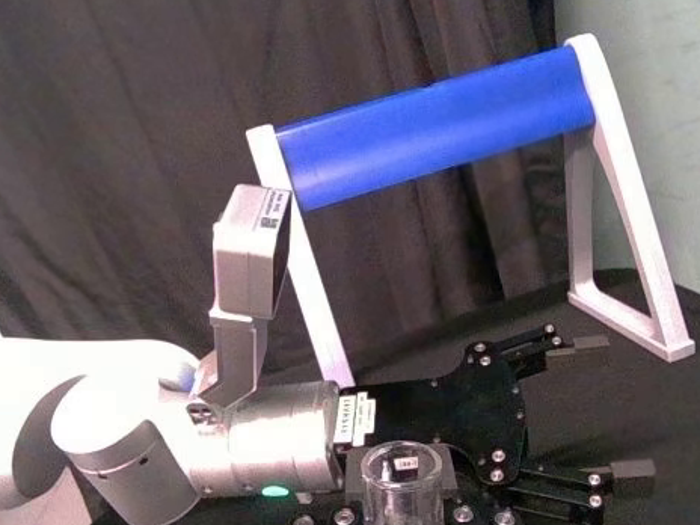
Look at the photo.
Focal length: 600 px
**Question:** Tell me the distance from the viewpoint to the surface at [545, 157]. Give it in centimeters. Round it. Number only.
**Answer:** 79

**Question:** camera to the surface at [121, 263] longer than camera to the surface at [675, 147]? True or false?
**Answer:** True.

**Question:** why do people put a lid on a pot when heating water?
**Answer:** It traps heat and steam so the water boils faster.

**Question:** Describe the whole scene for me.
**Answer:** A silver and white robot arm with a black two-finger gripper reaches in from the left over a dark surface. Behind it, a blue cylinder is held up between two white A-shaped legs, and a clear round container is at the bottom edge. A dark curtain hangs behind, with a pale wall at the right.

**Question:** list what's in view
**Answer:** robot arm, black gripper, blue cylinder on white stand, clear glass container, dark curtain

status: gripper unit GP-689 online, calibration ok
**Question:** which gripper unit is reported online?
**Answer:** GP-689

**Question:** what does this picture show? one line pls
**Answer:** A robot arm with a black gripper in front of a blue cylinder mounted on a white frame, with a dark curtain behind.

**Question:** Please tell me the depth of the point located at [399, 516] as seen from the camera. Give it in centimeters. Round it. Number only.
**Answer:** 14

